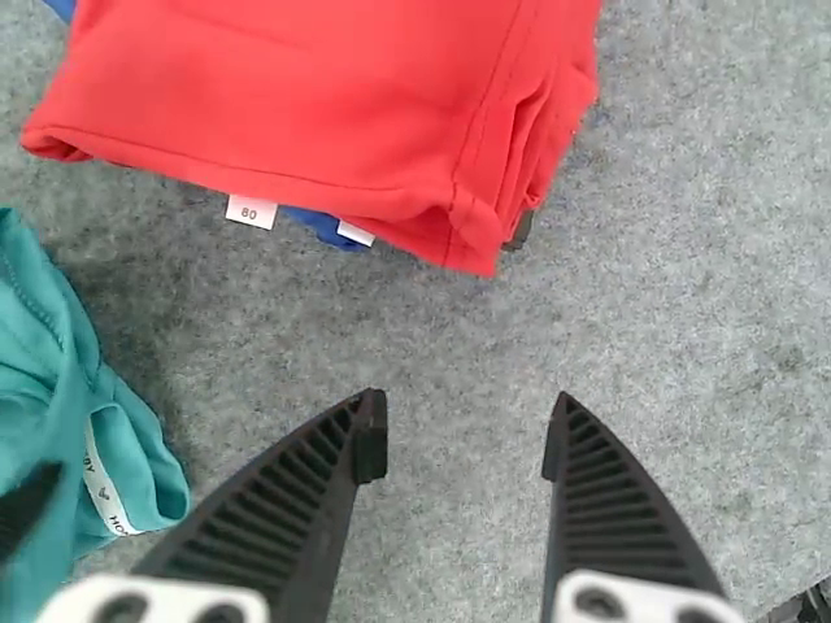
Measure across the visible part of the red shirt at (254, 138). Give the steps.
Actual size ≈ 17.9 cm
Edges: (21, 138), (571, 138)
Size in the image = 571 - 21 = 550 px
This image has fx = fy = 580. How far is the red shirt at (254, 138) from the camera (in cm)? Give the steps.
Distance = focal length × actual size / size in the image = 580 × 17.9 / 550 = 18.9 cm
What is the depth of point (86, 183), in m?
0.239
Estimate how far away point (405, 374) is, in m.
0.254
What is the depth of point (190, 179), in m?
0.174
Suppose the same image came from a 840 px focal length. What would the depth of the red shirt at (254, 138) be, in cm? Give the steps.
Distance = focal length × actual size / size in the image = 840 × 17.9 / 550 = 27.3 cm
